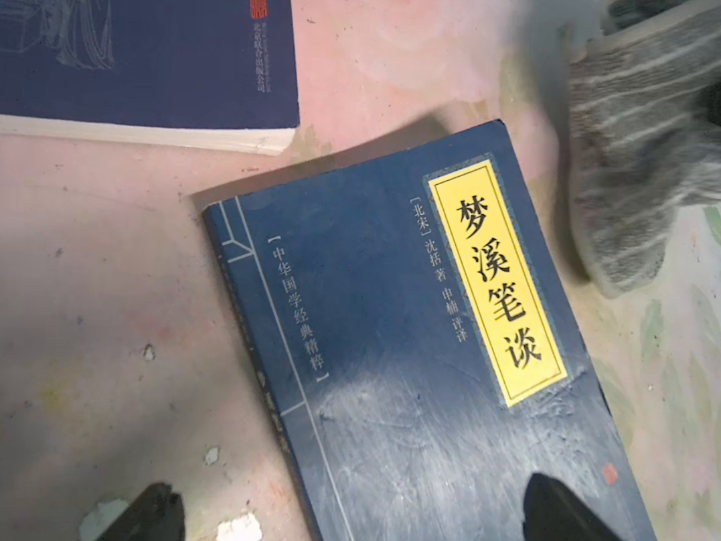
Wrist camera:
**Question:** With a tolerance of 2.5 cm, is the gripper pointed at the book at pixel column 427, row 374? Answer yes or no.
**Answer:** No.

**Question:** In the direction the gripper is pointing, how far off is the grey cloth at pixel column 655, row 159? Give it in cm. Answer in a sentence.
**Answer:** The gripper's remaining advance to be level with the grey cloth is 14.0 cm.

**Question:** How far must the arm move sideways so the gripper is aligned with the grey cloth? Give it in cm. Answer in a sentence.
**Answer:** The side-to-side move that centers the gripper on the grey cloth is 14.2 cm right.

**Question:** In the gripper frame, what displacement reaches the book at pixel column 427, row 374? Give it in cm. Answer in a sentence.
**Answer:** It's 2.7 cm right, 2.9 cm down and 6.1 cm forward in the gripper's frame.

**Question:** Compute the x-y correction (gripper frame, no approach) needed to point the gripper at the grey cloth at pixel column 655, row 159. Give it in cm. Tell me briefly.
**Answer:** It's 14.2 cm right and 2.0 cm up.

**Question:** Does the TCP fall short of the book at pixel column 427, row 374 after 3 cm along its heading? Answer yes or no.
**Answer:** Yes.

